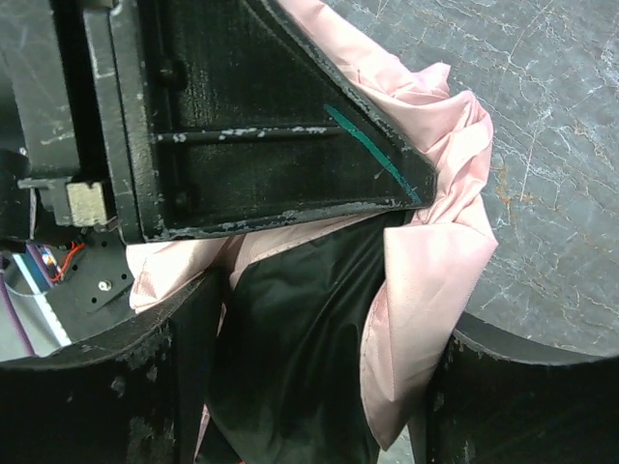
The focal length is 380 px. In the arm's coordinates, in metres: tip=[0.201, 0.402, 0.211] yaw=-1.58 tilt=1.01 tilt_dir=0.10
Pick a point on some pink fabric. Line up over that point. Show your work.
Pink fabric: pixel (437, 255)
Going straight down, the gripper lands at: (302, 278)
Gap right in the image ≈ 0.043 m
Gap up in the image ≈ 0.005 m
Image right, in the arm's axes = (cos(yaw), sin(yaw)) = (cos(-1.58), sin(-1.58)) = (-0.009, -1.000)
Image up, in the arm's axes = (-sin(yaw), cos(yaw)) = (1.000, -0.009)
Move = gap right · image right + gap up · image up = 0.043 · (-0.009, -1.000) + 0.005 · (1.000, -0.009) = (0.005, -0.043) m
Goal = tip + move = (0.201, 0.402) + (0.005, -0.043) = (0.206, 0.359) m
Length of the move = √(0.005² + (-0.043)²) = 0.043 m
Lined up already (within 0.02 m)? 0.043 ≥ 0.02, so no
